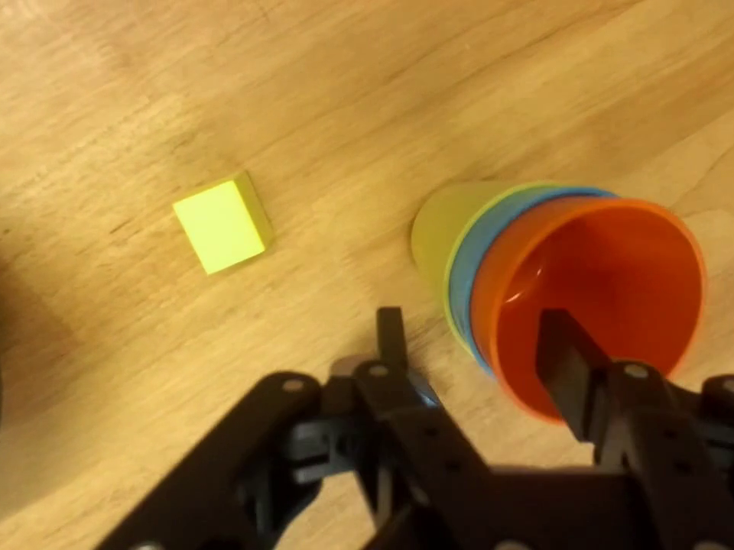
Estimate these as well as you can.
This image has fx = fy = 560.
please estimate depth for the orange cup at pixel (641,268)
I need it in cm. 20.3
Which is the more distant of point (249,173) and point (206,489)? point (249,173)
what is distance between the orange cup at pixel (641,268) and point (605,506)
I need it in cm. 13.7
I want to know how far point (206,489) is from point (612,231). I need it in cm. 17.4
